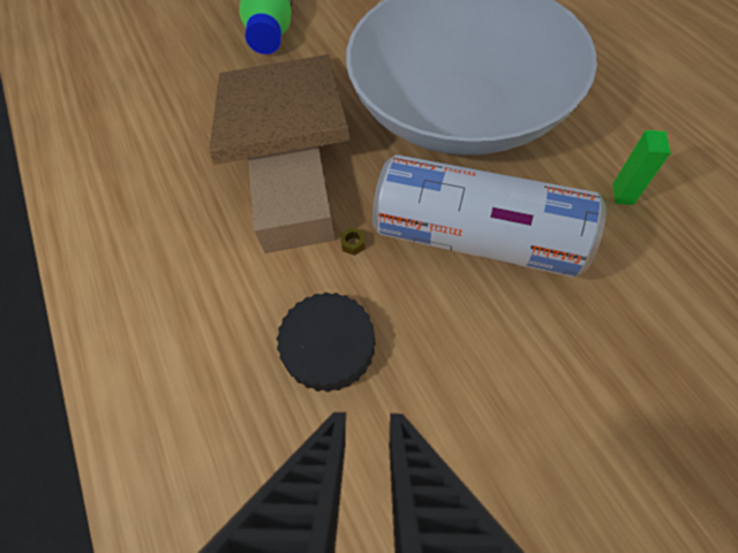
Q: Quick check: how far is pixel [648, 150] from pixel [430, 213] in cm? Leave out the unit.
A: 14
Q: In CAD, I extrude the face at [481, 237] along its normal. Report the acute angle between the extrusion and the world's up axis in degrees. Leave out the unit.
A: 68
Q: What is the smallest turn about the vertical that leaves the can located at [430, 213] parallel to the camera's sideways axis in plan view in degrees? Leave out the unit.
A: 17
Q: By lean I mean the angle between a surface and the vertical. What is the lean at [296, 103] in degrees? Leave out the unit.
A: 75
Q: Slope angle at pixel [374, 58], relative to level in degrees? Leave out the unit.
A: 52
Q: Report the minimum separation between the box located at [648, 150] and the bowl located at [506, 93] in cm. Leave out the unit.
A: 4
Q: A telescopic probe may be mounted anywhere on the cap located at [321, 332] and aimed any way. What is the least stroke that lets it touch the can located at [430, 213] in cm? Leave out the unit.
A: 5
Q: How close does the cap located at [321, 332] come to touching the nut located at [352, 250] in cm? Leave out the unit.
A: 4
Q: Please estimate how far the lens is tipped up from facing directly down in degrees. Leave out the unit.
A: 29
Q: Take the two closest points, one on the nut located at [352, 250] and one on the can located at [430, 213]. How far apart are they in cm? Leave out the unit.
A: 1
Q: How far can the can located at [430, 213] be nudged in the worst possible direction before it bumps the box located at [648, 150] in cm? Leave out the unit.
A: 3
